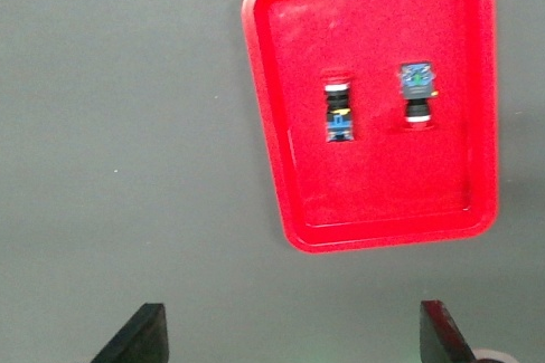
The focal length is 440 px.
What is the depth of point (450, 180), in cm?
54.5
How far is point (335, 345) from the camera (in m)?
0.641
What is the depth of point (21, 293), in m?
0.634
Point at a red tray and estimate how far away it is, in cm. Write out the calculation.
Location: (400, 184)
Edges: (263, 122), (495, 86)
Size in the image = sqrt((495 - 263)^2 + (122 - 86)^2) = 235 px
Actual size: about 26.7 cm
Depth = focal length * actual size / size in the image = 440 * 26.7 / 235 = 50.0 cm
